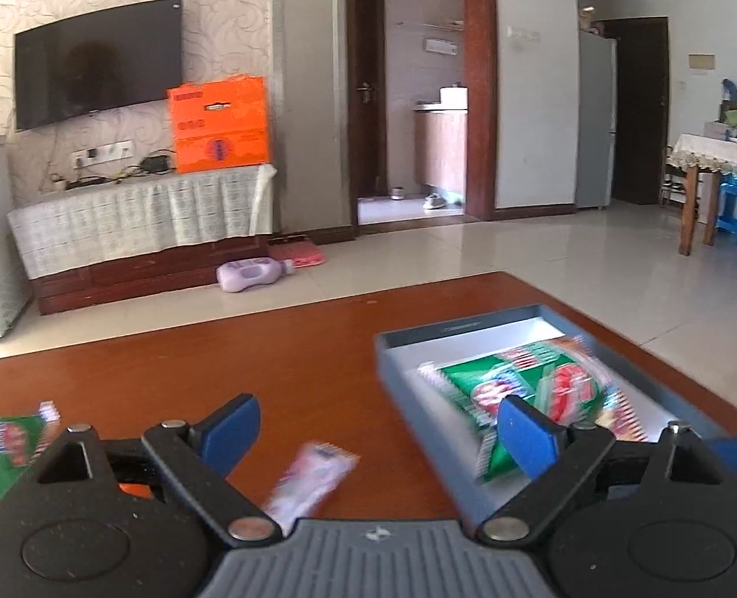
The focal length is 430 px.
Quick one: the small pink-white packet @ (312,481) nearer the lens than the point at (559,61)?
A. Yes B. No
A. Yes
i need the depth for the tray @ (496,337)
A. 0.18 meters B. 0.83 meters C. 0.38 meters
C. 0.38 meters
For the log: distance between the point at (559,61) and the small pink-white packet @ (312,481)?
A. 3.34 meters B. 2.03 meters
A. 3.34 meters
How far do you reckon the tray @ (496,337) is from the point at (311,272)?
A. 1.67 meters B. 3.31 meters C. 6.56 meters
A. 1.67 meters
